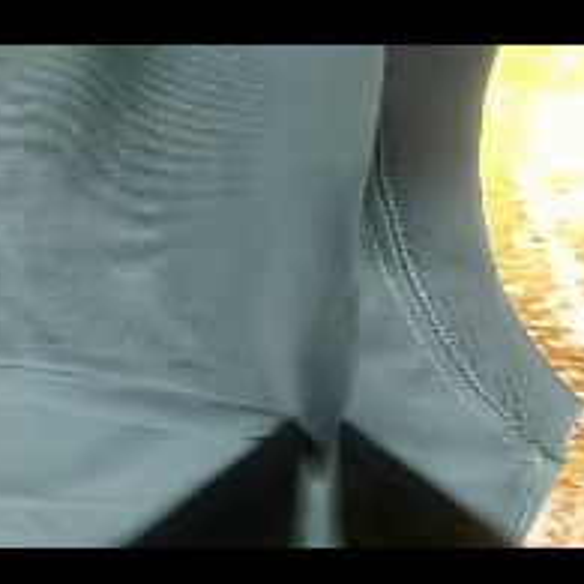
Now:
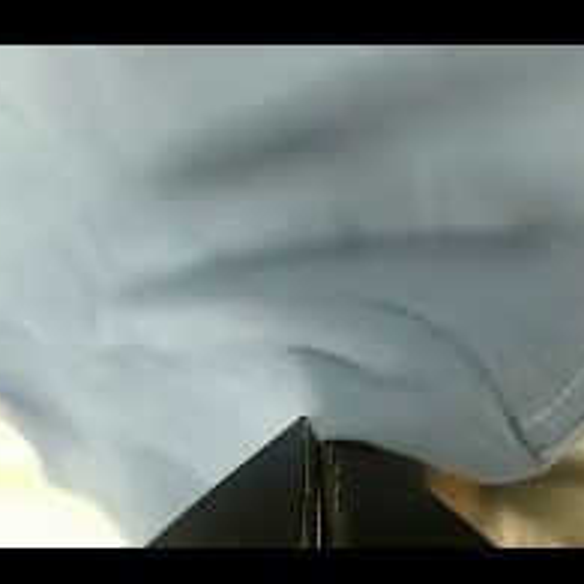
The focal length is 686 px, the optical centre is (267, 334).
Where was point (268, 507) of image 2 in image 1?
on the gripper
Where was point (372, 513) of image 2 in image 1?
on the gripper
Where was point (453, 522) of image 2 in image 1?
on the gripper
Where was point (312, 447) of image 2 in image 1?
on the gripper
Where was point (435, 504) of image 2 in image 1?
on the gripper
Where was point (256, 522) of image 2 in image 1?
on the gripper
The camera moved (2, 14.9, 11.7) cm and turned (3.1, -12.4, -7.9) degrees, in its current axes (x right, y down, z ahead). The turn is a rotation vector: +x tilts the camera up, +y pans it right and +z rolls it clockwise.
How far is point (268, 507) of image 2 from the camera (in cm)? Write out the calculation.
Match in image 1: it moves with the camera, so can't triangulate
Depth ≈ 11.4 cm
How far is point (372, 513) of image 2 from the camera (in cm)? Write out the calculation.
Match in image 1: it moves with the camera, so can't triangulate
Depth ≈ 11.3 cm
